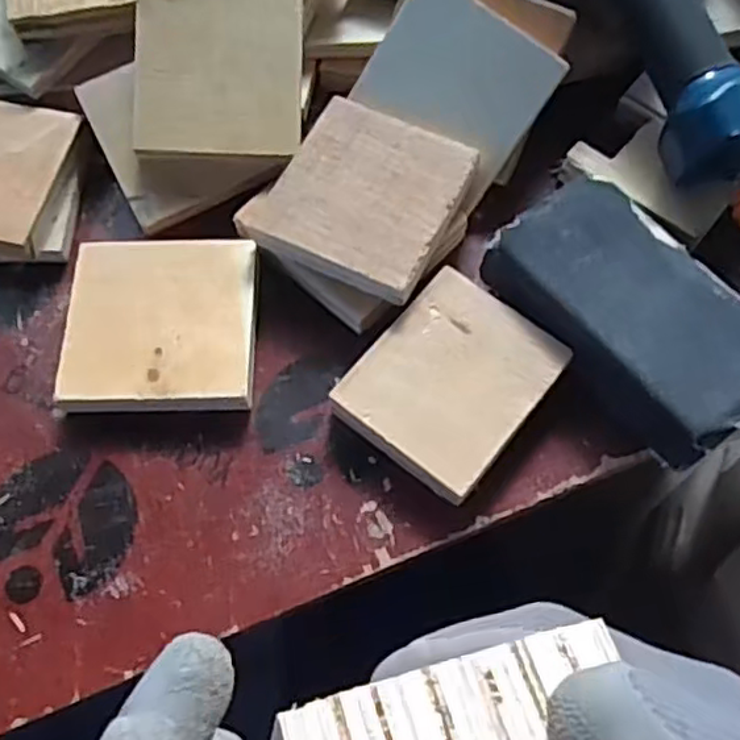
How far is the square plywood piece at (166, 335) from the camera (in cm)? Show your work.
Edge pixels: (65, 325), (255, 325)
Real span: about 9.5 cm
Apparent span = 255 - 65 = 190 px
Focal length: about 790 px
Depth = focal length * real span / apparent span = 790 * 9.5 / 190 = 39.5 cm
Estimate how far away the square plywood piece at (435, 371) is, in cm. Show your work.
Edge pixels: (507, 305), (389, 459)
Real span: about 9.2 cm
Apparent span = sqrt((507 - 389)^2 + (459 - 305)^2) = 194 px
Depth = focal length * real span / apparent span = 790 * 9.2 / 194 = 37.5 cm
